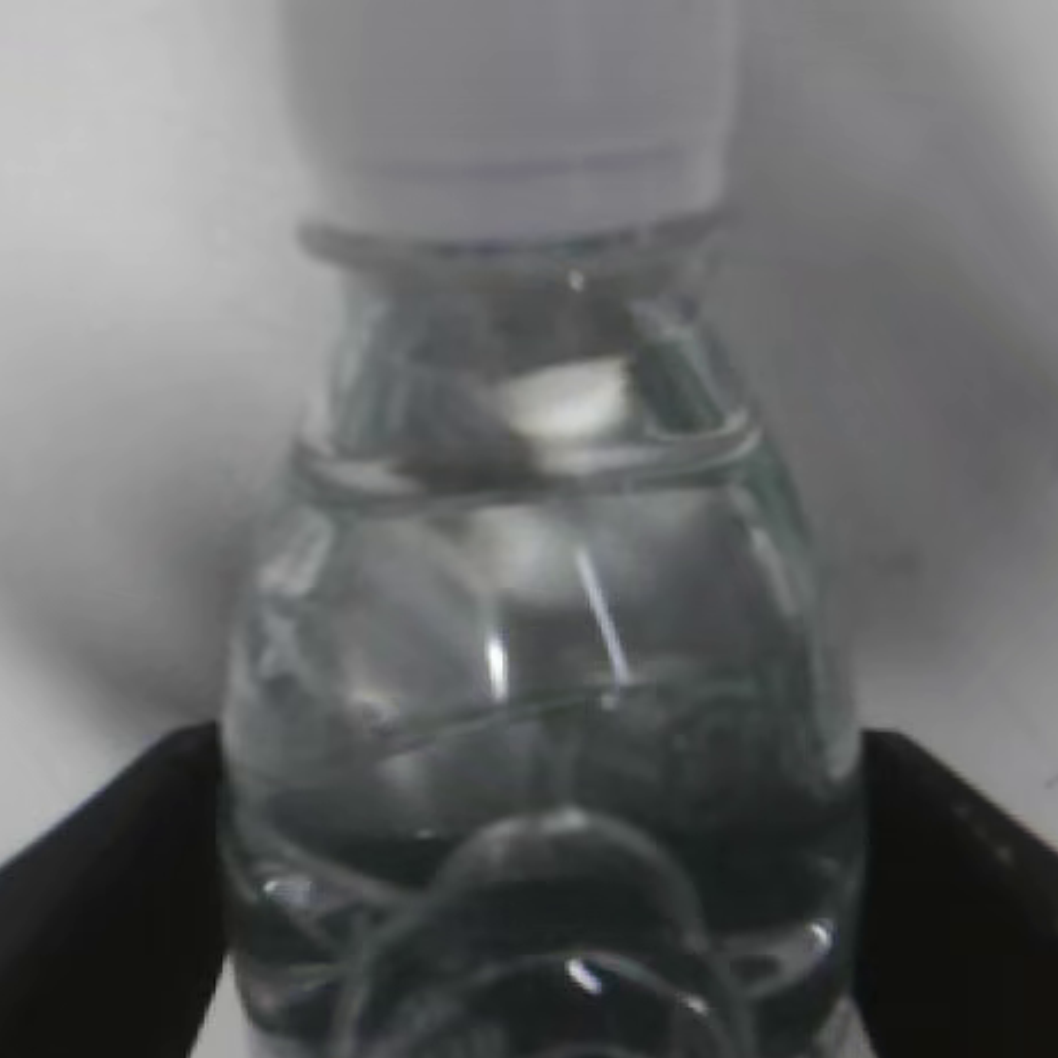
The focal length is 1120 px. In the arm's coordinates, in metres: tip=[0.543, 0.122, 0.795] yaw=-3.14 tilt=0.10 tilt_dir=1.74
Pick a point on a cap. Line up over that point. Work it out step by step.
Cap: pixel (503, 92)
Going straight down, the gripper lands at: (526, 675)
Error right in the image ≈ -0.003 m
Error up in the image ≈ 0.068 m
Image right, in the arm's axes = (cos(yaw), sin(yaw)) = (cos(-3.14), sin(-3.14)) = (-1.000, -0.002)
Image up, in the arm's axes = (-sin(yaw), cos(yaw)) = (0.002, -1.000)
Move = error right · image right + error up · image up = -0.003 · (-1.000, -0.002) + 0.068 · (0.002, -1.000) = (0.003, -0.068) m
New position = tip + move = (0.543, 0.122) + (0.003, -0.068) = (0.546, 0.054) m
Length of the move = √(0.003² + (-0.068)²) = 0.068 m
Lined up to begin with (within 0.02 m)? 0.068 ≥ 0.02, so no
